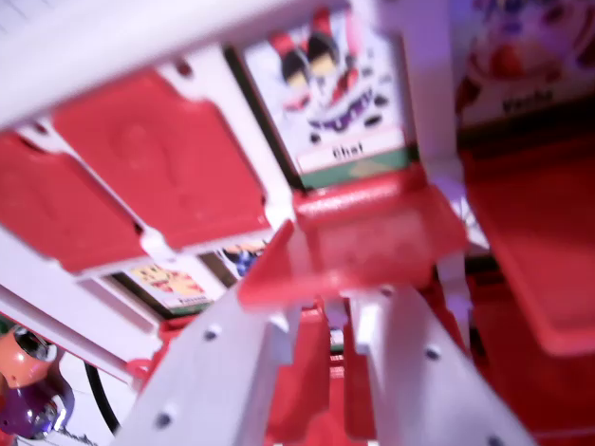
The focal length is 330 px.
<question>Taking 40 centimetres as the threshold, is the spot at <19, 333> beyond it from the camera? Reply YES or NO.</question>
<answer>NO</answer>
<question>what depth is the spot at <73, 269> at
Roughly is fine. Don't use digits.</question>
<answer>Eight centimetres</answer>
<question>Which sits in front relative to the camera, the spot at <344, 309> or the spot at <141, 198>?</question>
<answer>The spot at <141, 198></answer>
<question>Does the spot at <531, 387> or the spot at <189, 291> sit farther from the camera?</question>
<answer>The spot at <189, 291></answer>
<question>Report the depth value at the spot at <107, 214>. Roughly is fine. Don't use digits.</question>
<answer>Seven centimetres</answer>
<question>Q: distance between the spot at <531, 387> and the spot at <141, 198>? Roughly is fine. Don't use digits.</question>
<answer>Eight centimetres</answer>
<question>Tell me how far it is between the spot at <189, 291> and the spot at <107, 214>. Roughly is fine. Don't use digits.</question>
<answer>Four centimetres</answer>
